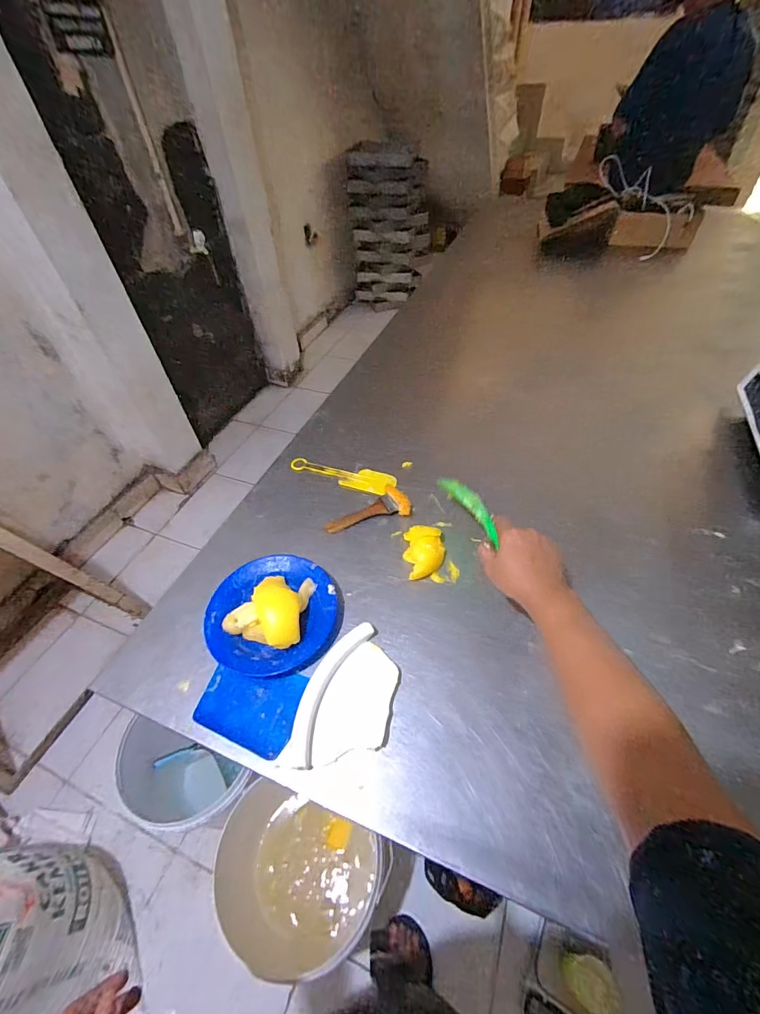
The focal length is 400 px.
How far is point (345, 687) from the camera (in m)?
0.447
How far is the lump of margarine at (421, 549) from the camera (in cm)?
57.7
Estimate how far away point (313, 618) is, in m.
0.512
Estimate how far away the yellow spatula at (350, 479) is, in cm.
70.3
